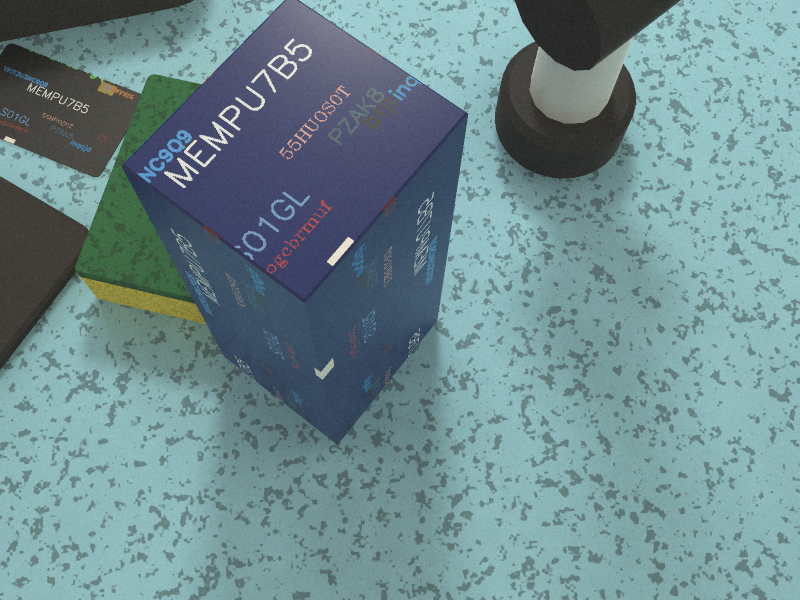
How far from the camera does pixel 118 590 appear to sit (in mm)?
440

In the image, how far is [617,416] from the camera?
18.53 inches

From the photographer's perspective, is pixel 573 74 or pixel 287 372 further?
pixel 573 74

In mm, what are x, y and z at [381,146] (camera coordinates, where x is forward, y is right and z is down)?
(296, -6, -46)

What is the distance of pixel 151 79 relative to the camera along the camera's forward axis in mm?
490

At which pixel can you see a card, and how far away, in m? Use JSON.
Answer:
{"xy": [62, 110], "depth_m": 0.524}

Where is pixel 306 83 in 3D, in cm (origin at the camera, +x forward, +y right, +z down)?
(30.3, -2.9, -6.7)

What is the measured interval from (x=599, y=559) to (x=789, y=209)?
21.0cm

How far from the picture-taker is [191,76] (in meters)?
0.533

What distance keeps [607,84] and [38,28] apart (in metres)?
0.310

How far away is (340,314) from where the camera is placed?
12.58 inches

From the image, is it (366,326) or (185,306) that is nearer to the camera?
(366,326)

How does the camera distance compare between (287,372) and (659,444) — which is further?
(659,444)

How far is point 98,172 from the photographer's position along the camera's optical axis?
0.511 m

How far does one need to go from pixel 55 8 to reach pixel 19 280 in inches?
6.04

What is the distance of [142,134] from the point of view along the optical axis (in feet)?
1.571

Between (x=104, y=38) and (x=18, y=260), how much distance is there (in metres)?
0.139

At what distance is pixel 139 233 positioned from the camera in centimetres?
46.1
